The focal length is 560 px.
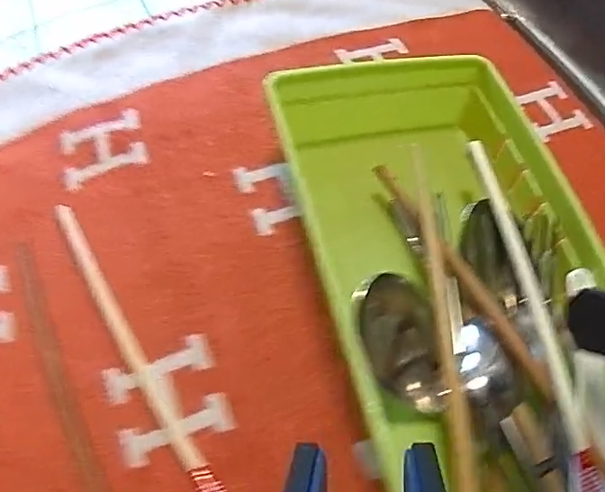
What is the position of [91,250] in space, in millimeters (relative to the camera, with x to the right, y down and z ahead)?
(-103, 0, 257)

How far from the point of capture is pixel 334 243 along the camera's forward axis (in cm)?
25.8

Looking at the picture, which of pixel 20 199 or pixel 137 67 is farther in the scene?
pixel 137 67

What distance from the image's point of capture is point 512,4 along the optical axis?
762 mm

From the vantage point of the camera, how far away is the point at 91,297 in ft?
0.798

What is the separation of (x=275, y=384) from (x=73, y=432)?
90 millimetres

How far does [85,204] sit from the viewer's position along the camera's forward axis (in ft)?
0.892

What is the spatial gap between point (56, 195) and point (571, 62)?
2.292 feet

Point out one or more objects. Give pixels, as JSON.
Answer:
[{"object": "green tray", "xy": [293, 104]}]

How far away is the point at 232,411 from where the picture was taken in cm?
21.7

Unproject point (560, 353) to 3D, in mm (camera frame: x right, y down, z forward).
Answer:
(101, 41, 197)

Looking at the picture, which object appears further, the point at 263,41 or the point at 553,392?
the point at 263,41

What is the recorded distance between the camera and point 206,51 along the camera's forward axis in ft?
1.108

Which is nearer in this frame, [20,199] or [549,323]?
[549,323]

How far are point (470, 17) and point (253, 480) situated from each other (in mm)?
344

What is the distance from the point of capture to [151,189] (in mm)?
277

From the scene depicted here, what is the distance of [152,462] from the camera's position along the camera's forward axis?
0.204m

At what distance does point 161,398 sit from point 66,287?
0.250 ft
